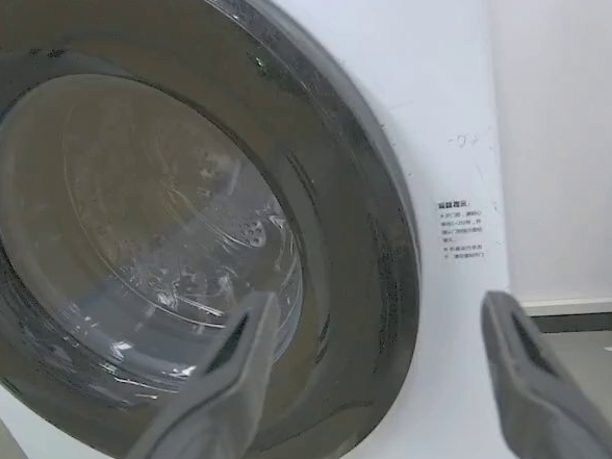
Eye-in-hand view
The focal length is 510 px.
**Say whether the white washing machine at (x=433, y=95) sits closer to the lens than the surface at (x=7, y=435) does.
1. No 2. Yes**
2

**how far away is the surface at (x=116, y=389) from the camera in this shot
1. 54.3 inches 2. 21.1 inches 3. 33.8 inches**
2

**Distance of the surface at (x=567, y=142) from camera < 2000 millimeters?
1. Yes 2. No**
1

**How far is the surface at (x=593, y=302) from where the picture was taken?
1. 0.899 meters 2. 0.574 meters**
1

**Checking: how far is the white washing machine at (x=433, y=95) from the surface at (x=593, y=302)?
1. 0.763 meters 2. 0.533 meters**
1

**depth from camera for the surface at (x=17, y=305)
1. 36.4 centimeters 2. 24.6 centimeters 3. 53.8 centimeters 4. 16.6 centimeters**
3

